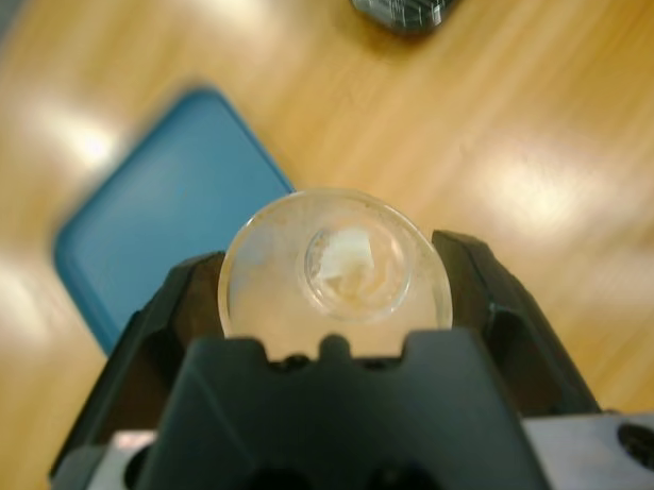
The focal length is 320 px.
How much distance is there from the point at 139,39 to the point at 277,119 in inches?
6.62

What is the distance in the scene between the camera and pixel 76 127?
1.083 ft

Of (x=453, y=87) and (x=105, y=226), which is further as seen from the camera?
(x=105, y=226)

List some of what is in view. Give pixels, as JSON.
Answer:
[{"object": "clear glass", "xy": [334, 271]}]

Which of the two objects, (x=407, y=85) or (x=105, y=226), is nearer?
(x=407, y=85)

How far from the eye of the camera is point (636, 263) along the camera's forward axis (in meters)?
0.21

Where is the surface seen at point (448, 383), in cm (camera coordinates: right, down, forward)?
(1.9, 2.1, 4.7)

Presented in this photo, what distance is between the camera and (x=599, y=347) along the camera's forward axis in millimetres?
214

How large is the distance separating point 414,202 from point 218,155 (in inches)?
6.99

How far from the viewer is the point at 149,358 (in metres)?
0.08

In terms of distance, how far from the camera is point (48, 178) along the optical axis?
1.102 ft

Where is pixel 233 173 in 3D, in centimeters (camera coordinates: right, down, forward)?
(-8.3, -6.3, 28.7)

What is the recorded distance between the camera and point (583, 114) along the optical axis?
22.7 cm

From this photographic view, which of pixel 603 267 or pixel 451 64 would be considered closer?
pixel 603 267

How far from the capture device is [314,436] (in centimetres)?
4.2

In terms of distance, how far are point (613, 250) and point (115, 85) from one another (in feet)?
1.48

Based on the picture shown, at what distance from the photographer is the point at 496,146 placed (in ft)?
0.78

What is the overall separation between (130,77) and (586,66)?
0.39 meters
